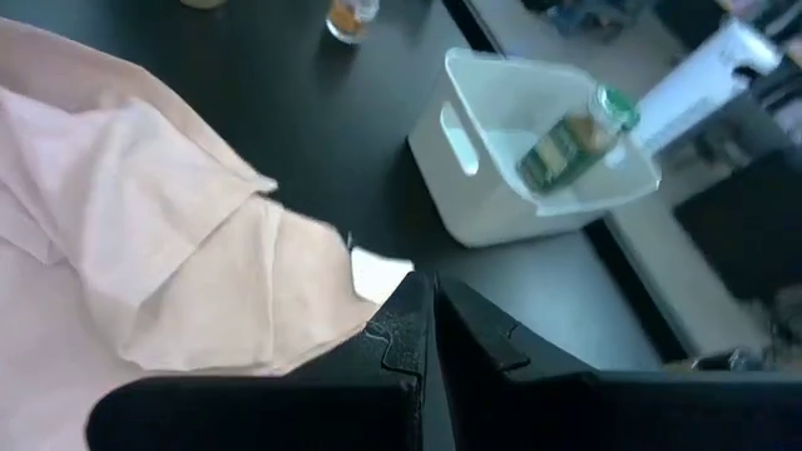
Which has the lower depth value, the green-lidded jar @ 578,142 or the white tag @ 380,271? In this photo, of the green-lidded jar @ 578,142 and the white tag @ 380,271, the one closer to the camera is the white tag.
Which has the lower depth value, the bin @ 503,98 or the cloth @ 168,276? In this photo, of the bin @ 503,98 and the cloth @ 168,276, the one closer to the camera is the cloth.
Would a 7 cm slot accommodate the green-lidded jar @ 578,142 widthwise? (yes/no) Yes
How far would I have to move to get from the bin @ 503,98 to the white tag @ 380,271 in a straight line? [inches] The white tag @ 380,271 lies at a distance from the bin @ 503,98 of about 8.5 in.
